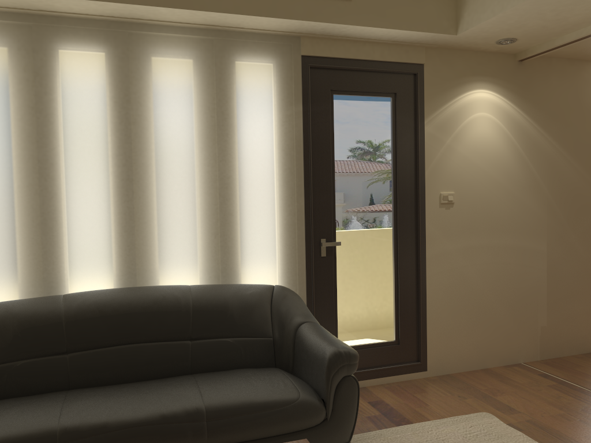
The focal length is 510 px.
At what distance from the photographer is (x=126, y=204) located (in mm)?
3288

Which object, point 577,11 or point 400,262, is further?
point 400,262

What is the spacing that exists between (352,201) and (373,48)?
114 centimetres

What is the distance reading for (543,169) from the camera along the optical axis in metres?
4.37

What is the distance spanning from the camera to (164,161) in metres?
3.35

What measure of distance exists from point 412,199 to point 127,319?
7.50 feet

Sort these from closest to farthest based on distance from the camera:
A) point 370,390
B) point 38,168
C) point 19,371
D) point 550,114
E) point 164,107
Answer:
point 19,371, point 38,168, point 164,107, point 370,390, point 550,114

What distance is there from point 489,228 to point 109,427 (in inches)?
126

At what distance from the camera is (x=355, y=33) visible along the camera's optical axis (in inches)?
142

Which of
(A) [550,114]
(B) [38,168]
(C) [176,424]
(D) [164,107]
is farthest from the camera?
(A) [550,114]

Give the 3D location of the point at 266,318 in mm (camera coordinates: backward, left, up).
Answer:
(-3204, 179, -609)

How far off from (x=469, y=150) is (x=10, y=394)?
3567 mm

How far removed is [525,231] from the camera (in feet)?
14.2

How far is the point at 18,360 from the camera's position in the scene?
2734 millimetres

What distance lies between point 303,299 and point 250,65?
5.54 feet

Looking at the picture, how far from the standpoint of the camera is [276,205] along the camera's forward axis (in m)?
3.61

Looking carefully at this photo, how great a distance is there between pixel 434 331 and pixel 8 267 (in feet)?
10.1

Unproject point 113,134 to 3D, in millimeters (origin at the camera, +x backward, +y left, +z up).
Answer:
(-3250, 1153, 552)

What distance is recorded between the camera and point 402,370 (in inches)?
158

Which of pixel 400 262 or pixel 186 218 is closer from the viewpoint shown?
pixel 186 218

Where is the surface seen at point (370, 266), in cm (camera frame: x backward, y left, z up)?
(-394, -58, -35)

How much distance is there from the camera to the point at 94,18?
10.4ft

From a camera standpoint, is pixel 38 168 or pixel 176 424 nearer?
pixel 176 424
